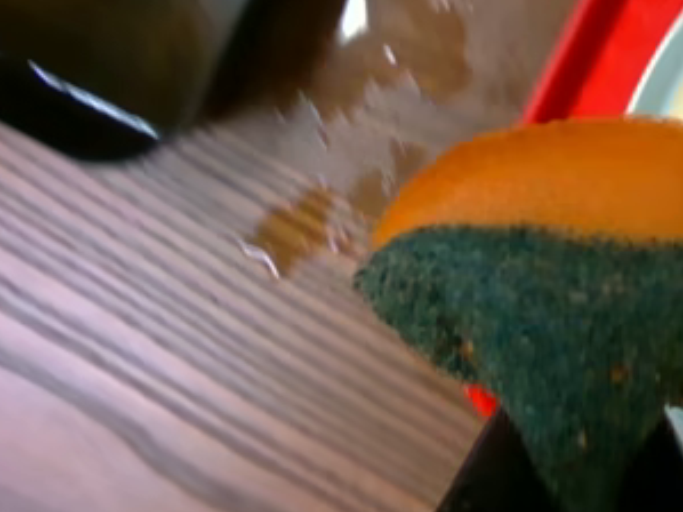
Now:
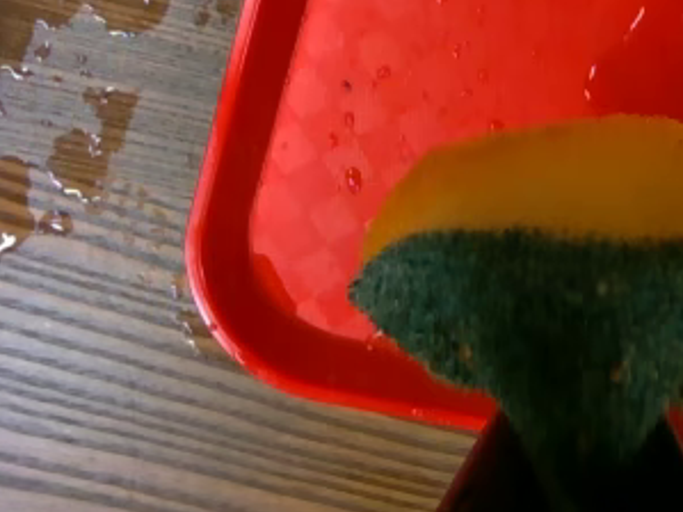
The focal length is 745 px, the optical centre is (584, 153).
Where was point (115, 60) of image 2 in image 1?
[420, 119]
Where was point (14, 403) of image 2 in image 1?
[272, 388]
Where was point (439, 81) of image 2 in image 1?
hidden
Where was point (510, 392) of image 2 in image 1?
on the gripper
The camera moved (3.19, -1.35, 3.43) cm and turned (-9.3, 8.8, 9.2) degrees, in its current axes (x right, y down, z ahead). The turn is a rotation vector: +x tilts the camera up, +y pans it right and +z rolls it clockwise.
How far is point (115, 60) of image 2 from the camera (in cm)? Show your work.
Match in image 1: (420, 119)
Lens distortion: small
Corrected for the turn = (420, 119) rotated by (9.3, -8.8, -9.2) degrees = (277, 30)
Shift in x = 277 - 115 = 162 px
Pixels from centre = 277 - 584 = -307 px
Depth = (focal length * move right - pixels from centre * move ahead) / shift = (745 * 3.19 - (-307) * 3.43) / 162 = (2376.55 - (-1053.01)) / 162 = 3429.56 / 162 = 21.2 cm
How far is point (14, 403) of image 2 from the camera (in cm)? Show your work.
Match in image 1: (272, 388)
Lens distortion: too large to triangulate
Depth ≈ 21.9 cm
